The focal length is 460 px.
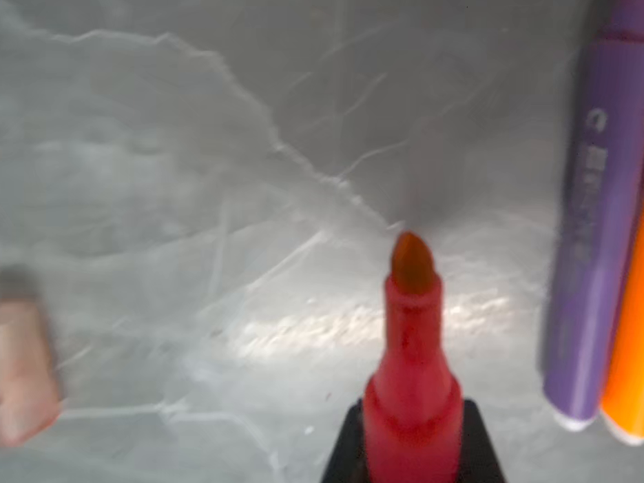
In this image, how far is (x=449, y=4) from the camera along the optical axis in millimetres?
100

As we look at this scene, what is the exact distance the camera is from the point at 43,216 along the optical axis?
0.476 ft

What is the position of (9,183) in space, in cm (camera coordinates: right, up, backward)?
(-8.2, 1.6, -14.3)

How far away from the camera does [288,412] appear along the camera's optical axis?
0.522ft

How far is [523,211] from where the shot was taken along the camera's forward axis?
4.64 inches

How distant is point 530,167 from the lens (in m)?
0.113

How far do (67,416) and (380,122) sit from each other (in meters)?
0.135

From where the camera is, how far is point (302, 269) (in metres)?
0.137

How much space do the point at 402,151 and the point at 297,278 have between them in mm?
46

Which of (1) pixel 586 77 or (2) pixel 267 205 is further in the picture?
(2) pixel 267 205

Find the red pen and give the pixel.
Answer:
(410, 372)

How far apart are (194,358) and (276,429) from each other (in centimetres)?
3.4

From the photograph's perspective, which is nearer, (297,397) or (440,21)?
(440,21)

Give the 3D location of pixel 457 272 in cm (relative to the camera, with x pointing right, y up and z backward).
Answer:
(3.9, -0.8, -12.9)

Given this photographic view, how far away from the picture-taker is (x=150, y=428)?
17.1 centimetres

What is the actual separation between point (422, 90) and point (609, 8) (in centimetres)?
4.8

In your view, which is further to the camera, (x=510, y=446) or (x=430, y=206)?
(x=510, y=446)

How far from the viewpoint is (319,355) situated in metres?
0.148
